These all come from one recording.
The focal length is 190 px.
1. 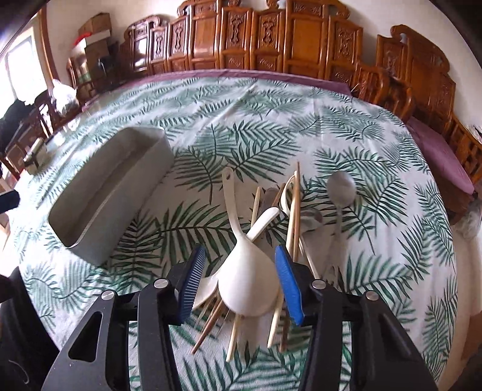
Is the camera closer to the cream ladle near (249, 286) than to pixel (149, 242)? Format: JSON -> {"answer": true}
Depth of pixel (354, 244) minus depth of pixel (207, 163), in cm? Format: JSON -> {"answer_cm": -8.7}
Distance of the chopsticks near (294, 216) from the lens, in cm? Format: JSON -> {"answer_cm": 18.2}
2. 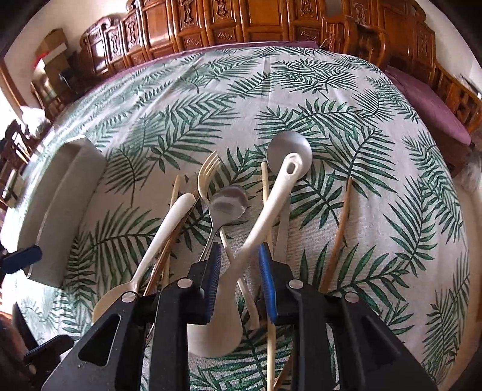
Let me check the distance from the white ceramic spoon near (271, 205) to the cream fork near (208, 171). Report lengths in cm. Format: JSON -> {"answer_cm": 6.8}
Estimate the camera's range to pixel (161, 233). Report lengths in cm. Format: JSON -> {"answer_cm": 13.7}
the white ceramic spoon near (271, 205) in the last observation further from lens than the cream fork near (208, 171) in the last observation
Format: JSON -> {"answer": false}
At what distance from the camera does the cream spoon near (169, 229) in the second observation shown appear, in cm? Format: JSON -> {"answer_cm": 13.9}
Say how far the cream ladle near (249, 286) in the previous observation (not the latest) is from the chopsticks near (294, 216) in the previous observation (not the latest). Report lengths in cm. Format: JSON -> {"answer_cm": 8.4}
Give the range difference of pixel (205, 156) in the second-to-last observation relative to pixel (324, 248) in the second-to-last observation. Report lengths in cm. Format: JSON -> {"answer_cm": 9.5}
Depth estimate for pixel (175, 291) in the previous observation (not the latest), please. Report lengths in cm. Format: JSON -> {"answer_cm": 7.4}
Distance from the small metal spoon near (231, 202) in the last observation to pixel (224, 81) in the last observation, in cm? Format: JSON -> {"answer_cm": 24.6}
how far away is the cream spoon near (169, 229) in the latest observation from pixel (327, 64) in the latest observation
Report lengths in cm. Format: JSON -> {"answer_cm": 44.4}
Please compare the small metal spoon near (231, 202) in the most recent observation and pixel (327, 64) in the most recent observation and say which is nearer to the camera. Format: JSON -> {"answer": "small metal spoon near (231, 202) in the most recent observation"}
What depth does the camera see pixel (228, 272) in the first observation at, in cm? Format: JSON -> {"answer_cm": 14.1}
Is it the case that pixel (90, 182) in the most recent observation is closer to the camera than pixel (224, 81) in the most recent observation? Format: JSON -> {"answer": true}
